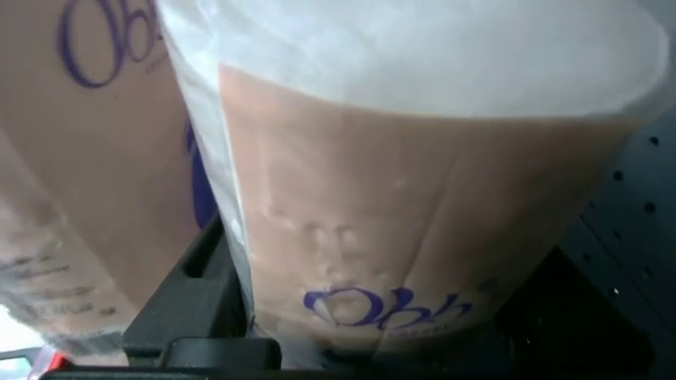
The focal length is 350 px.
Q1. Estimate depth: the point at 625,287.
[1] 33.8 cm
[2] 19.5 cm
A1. 2

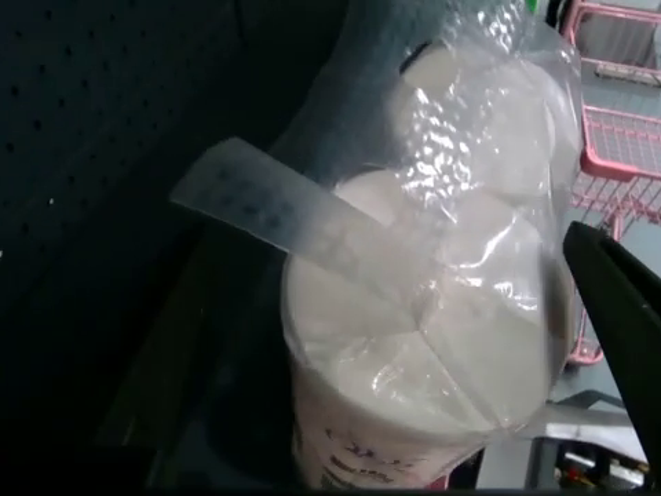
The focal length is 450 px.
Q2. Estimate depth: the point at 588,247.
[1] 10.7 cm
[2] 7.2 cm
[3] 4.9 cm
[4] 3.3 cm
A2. 1

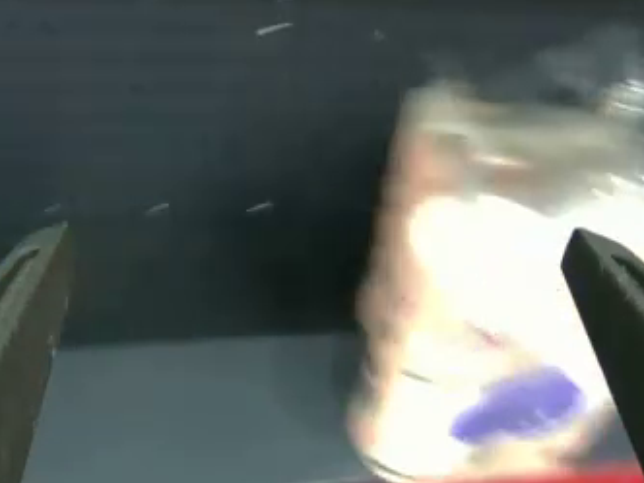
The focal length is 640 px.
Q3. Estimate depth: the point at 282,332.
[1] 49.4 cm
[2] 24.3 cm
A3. 1

